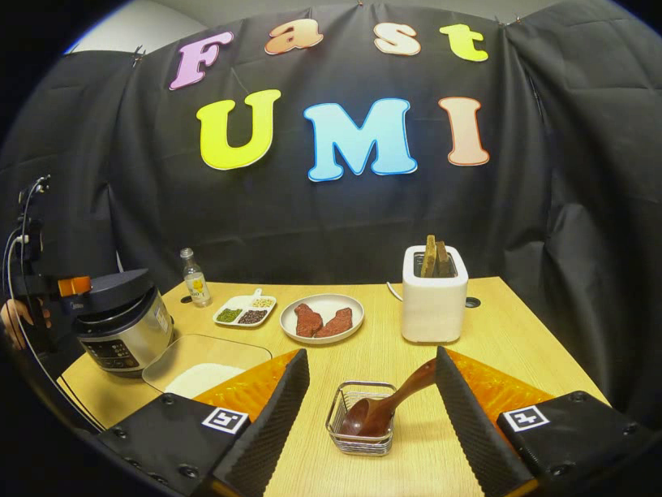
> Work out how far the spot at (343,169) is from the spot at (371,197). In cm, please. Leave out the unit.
14.5
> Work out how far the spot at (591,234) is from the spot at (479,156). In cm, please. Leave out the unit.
48.3
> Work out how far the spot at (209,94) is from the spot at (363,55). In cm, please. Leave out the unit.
60.6
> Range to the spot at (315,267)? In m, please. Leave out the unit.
0.945
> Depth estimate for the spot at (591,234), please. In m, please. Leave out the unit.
0.483
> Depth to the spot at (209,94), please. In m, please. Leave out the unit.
0.762
